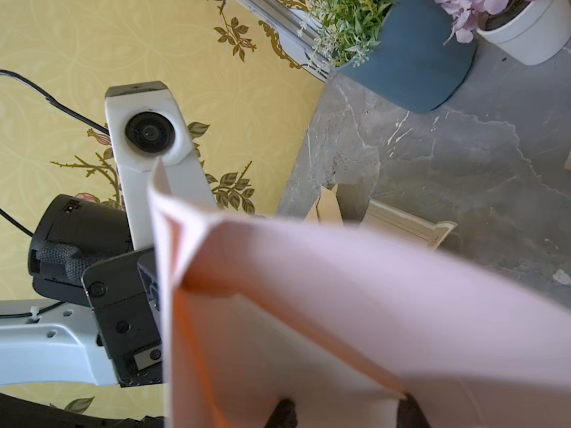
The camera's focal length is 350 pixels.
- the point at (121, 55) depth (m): 0.708
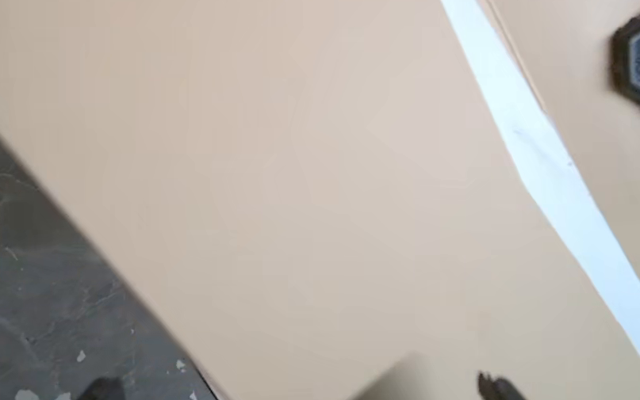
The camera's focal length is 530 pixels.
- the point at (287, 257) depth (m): 0.094
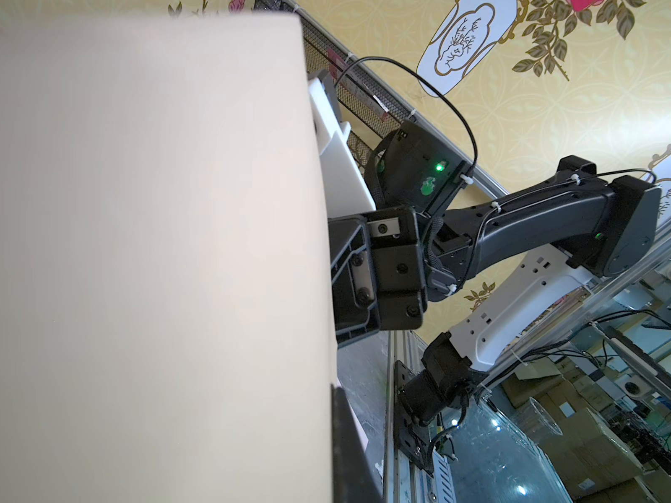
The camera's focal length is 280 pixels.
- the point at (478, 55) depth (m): 0.664
